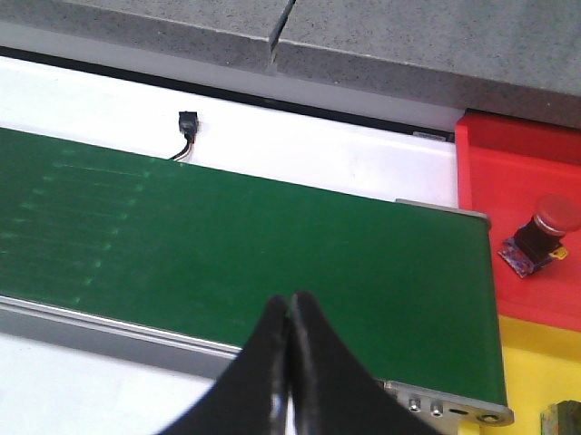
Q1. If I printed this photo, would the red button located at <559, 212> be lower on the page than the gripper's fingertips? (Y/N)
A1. N

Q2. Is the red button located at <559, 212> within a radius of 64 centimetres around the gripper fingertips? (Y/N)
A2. Y

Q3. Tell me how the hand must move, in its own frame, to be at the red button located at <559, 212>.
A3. right 21.6 centimetres, down 6.2 centimetres, forward 24.6 centimetres

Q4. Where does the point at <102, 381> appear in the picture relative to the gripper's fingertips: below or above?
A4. below

